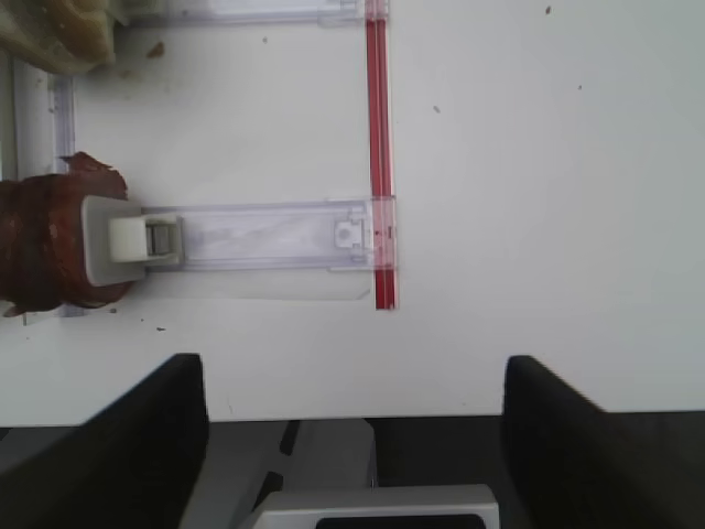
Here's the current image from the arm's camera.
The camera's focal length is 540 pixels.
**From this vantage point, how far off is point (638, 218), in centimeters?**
27.7 cm.

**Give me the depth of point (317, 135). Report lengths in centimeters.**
27.8 cm.

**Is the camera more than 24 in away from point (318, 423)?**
No.

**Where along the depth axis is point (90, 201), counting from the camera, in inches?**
8.8 in.

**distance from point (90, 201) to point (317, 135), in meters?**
0.112 m.

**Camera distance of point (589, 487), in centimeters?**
8.0 cm.

